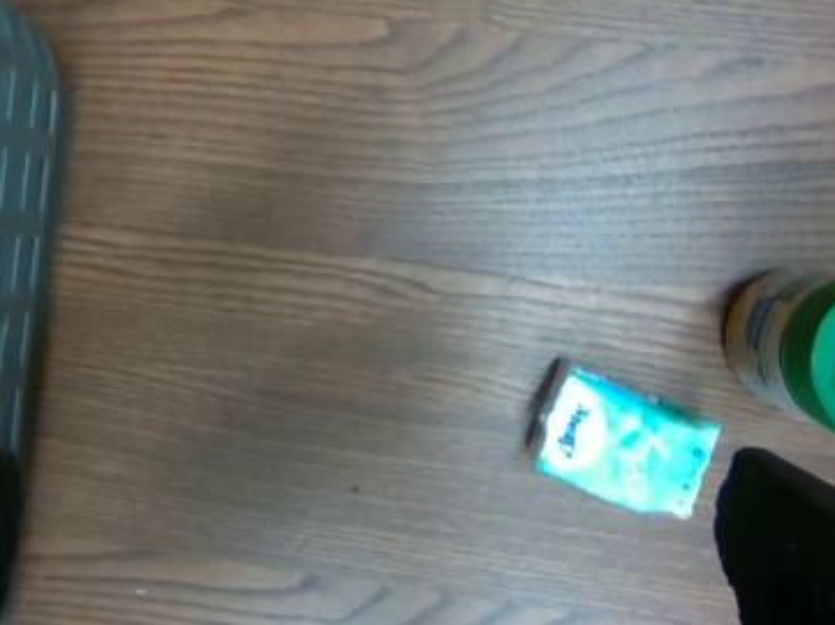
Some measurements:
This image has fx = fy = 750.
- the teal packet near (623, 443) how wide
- 5.0 cm wide.
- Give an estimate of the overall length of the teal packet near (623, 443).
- My estimate is 7.7 cm.
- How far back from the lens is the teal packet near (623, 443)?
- Its depth is about 34.3 cm.
